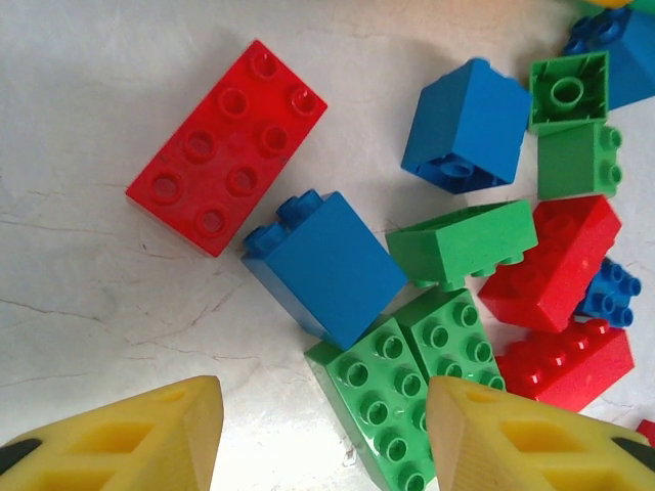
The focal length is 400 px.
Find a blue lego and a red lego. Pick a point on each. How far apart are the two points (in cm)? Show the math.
Blue lego: pixel (319, 261), depth ≈ 12.0 cm
Red lego: pixel (217, 166), depth ≈ 12.0 cm
Gap in the image plane ≈ 4.2 cm
Depth gap = 12.0 − 12.0 = 0.0 cm
Total distance = √(gap in the image plane² + depth gap²) = √(4.2² + 0.0²) = 4.2 cm
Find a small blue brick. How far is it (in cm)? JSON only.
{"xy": [612, 288], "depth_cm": 19.6}
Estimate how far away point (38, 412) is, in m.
0.116
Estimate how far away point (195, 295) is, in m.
0.135
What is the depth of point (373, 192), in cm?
16.4
